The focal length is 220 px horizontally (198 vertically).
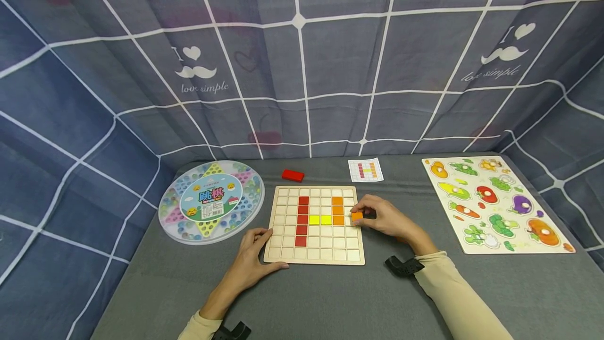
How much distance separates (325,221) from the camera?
21.14 inches

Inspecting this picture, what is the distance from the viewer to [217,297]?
1.312ft

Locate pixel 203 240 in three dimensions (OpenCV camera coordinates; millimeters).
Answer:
(-241, 187, 521)

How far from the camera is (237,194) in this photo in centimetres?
59.6

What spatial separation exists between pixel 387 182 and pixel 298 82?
1.235ft

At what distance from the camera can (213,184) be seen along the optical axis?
62.1cm

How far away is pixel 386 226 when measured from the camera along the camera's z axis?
44.4 centimetres

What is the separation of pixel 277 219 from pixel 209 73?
40.1 cm

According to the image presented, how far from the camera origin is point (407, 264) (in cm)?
42.8

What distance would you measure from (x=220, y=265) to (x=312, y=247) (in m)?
0.21

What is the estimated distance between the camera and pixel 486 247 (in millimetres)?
469

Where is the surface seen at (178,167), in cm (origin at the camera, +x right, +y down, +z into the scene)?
(-39.9, -0.9, 68.9)

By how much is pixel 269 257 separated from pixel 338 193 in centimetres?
24.9

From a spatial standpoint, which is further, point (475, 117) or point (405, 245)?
point (475, 117)

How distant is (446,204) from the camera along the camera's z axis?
1.789 ft

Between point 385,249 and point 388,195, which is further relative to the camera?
point 388,195

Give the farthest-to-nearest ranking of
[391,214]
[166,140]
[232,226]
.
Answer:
[166,140] → [232,226] → [391,214]

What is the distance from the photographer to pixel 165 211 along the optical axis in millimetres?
582

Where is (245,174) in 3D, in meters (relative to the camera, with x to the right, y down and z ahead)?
(-0.175, 0.015, 0.643)

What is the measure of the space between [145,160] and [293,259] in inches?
19.34

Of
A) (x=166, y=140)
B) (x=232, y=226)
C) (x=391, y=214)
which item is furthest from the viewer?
(x=166, y=140)

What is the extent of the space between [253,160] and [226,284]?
0.41m

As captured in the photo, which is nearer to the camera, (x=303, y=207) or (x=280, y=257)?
(x=280, y=257)
